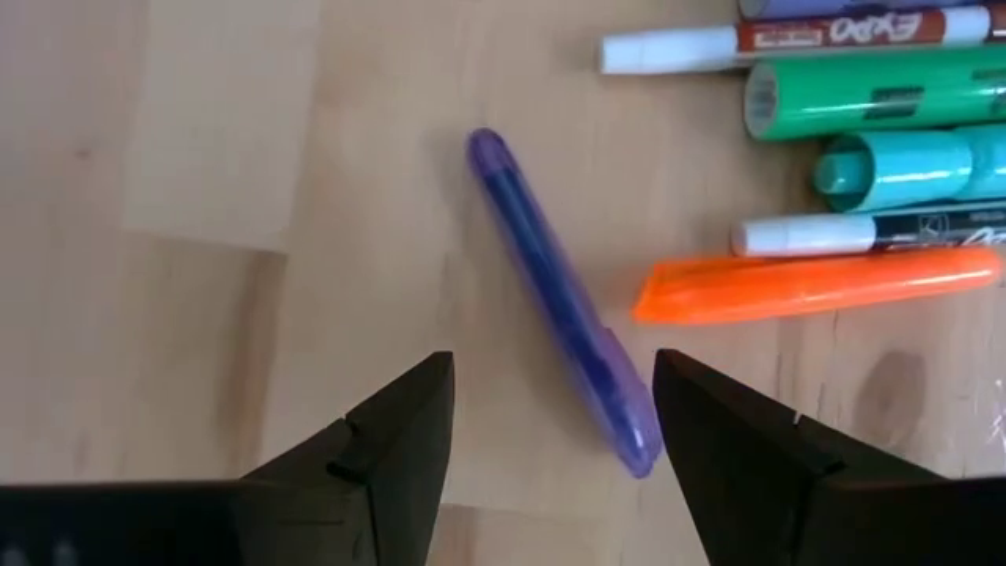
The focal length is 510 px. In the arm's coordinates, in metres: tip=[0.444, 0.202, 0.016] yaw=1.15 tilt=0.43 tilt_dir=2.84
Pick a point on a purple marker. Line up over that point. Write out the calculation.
Purple marker: pixel (560, 299)
Spot straight below the gripper: (557, 364)
Error right in the picture ~ 0.001 m
Error up in the picture ~ 0.016 m
Picture right, in the arm's axes = (cos(yaw), sin(yaw)) = (cos(1.15), sin(1.15)) = (0.408, 0.913)
Picture up, in the arm's axes = (-sin(yaw), cos(yaw)) = (-0.913, 0.408)
Move = error right * picture right + error up * picture up = 0.001 * (0.408, 0.913) + 0.016 * (-0.913, 0.408) = (-0.014, 0.007) m
Goal = tip + move = (0.444, 0.202) + (-0.014, 0.007) = (0.430, 0.209) m
Distance to move = sqrt((-0.014)**2 + 0.007**2) = 0.016 m
Lined up to begin with (within 0.02 m)? 0.016 < 0.02, so yes
